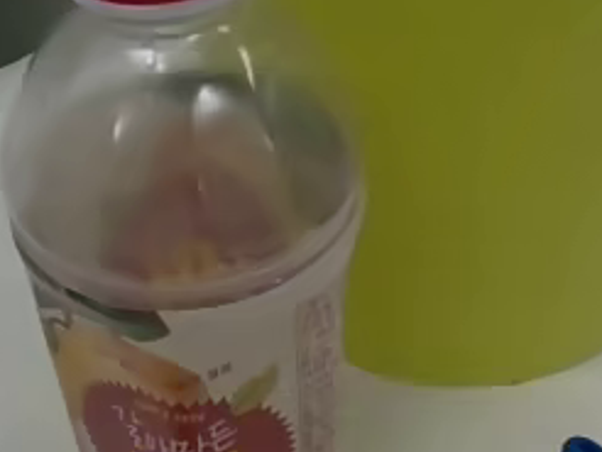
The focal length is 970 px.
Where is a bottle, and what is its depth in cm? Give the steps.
Pixel: (182, 208)
Edges: (21, 253), (352, 154)
Size in pixels = sqrt((352 - 21)^2 + (253 - 154)^2) = 345 px
Actual size: about 6.0 cm
Depth = focal length * actual size / size in pixels = 970 * 6.0 / 345 = 16.9 cm
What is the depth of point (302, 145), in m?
0.16
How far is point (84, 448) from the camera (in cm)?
22.0
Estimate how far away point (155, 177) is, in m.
0.15
